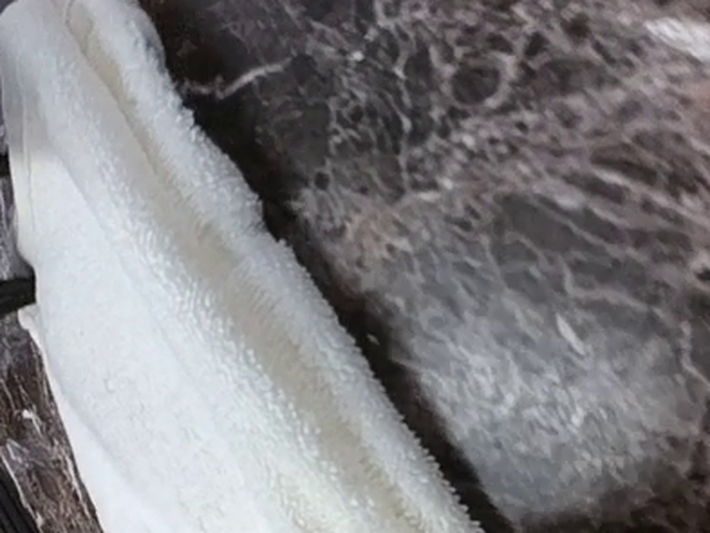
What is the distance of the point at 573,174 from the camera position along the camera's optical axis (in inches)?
2.91

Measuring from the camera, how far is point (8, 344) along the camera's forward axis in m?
0.262

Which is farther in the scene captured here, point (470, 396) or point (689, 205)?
point (470, 396)

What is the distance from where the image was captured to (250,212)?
0.116m

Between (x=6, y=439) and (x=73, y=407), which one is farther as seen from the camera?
(x=6, y=439)

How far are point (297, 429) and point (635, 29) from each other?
0.259 feet

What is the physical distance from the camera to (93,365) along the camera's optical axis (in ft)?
0.525

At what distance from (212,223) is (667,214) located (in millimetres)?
81

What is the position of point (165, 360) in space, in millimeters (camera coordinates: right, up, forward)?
(-43, -20, 134)

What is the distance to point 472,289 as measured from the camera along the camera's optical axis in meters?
0.086

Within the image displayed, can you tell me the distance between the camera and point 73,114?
131mm

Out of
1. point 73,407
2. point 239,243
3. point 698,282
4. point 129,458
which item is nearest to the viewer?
point 698,282

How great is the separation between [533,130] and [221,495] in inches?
3.86

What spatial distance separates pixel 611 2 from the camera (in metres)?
0.068

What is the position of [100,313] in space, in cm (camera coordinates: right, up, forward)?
(-6.8, -1.2, 15.6)

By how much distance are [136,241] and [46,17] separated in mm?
78

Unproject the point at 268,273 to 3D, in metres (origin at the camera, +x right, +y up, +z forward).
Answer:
(-0.015, -0.001, 0.110)

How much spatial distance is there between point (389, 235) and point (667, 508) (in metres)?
0.057

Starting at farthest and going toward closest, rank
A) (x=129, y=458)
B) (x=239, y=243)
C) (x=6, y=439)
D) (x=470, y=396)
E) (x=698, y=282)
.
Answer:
(x=6, y=439) > (x=129, y=458) > (x=239, y=243) > (x=470, y=396) > (x=698, y=282)

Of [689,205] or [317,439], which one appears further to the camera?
[317,439]

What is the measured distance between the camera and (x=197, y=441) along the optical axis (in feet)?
0.426

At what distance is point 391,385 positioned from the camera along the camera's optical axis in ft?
0.325

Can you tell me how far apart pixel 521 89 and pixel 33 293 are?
6.70 inches
